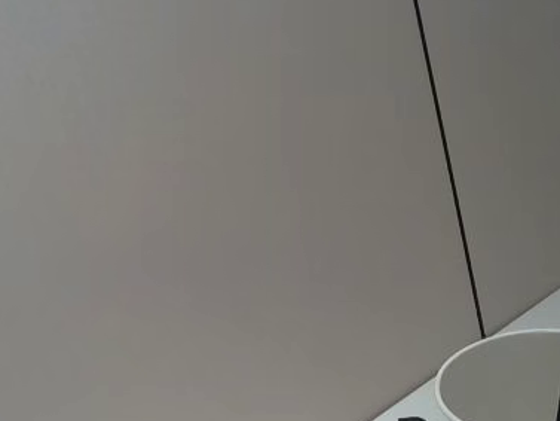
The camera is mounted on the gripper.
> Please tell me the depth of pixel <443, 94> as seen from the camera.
Looks like 47.1cm.
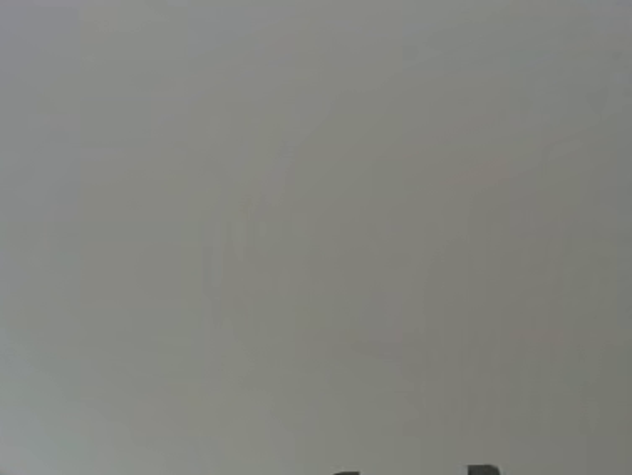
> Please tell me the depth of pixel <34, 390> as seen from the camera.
Looks like 44.0cm.
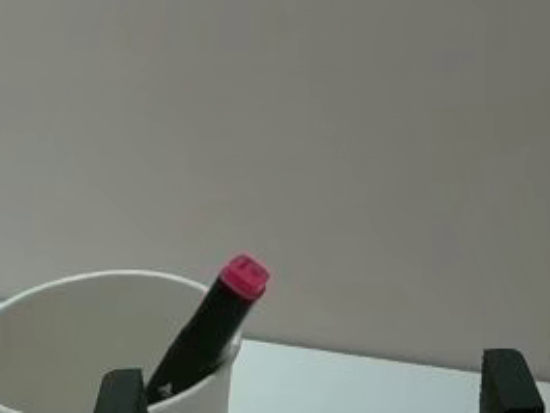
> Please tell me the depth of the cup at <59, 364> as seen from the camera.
Looks like 30.2cm.
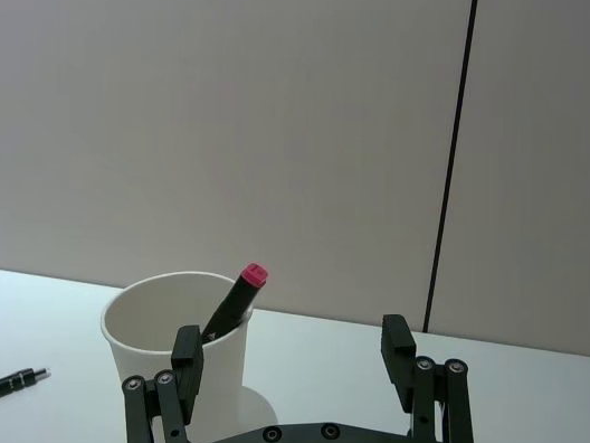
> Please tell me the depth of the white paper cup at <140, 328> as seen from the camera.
Looks like 28.4cm.
